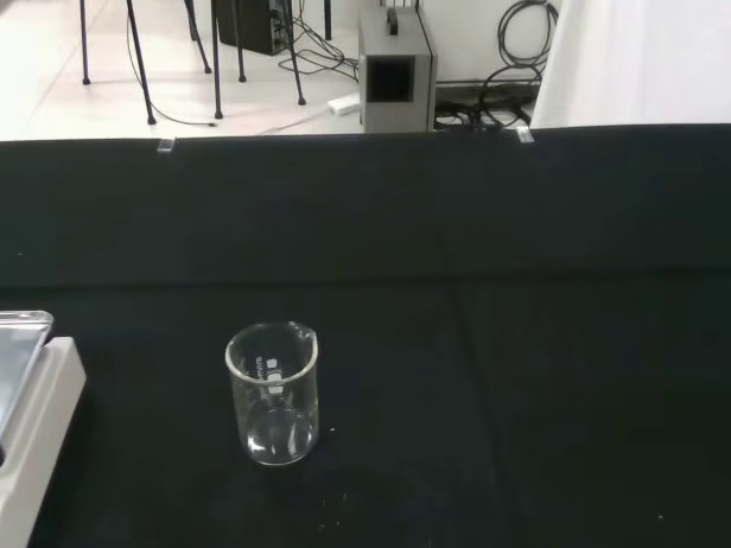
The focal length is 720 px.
The spot at x=629, y=87 appears at a camera distance of 1.56 metres.
The z-distance from the camera to the spot at x=399, y=121 is 2.34 metres.
Between the spot at x=177, y=12 and the spot at x=151, y=400, the lens is nearest to the spot at x=151, y=400.
The difference in camera distance, the spot at x=528, y=26 minus the spot at x=292, y=243, is 1.81 metres.
The spot at x=53, y=537 appears at a camera distance of 0.52 metres.
The straight-line distance between the spot at x=292, y=243 and the spot at x=151, y=400 is 0.26 metres.
